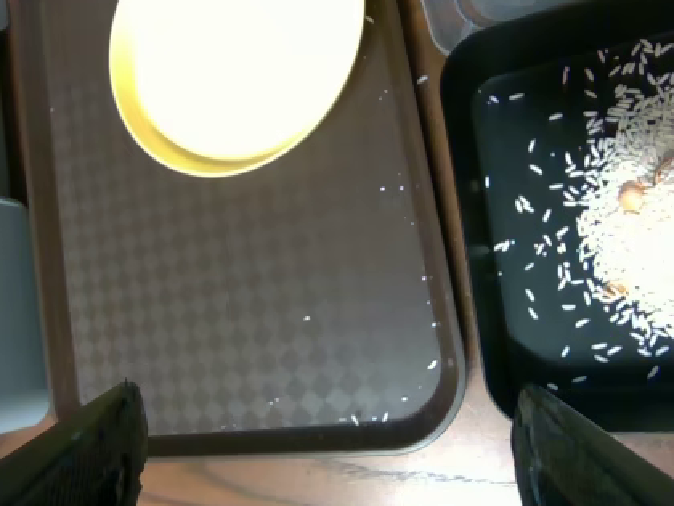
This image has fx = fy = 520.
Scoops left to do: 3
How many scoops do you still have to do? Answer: I have 3 scoops left to do.
Tell me how far into the scene the brown tray at (x=247, y=338) sits, measured from the camera. A rough figure will do. Say it as you would aloud. Answer: Three hundred twenty-eight millimetres.
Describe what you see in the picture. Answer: A brown tray with a yellow-rimmed container on it sits on a wooden surface beside a black tray holding a pile of white grains, with dark gripper fingers at the bottom corners.
distance from the brown tray at (x=247, y=338) to pixel (x=562, y=180)? A rough figure will do. Say it as you would aloud. Answer: Two hundred two millimetres.
From pixel (x=263, y=314), how far is pixel (x=199, y=243)? A rough figure will do. Say it as you would aloud. Answer: Sixty-six millimetres.
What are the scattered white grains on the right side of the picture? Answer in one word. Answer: Rice
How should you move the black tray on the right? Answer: Keep it level and move slowly.
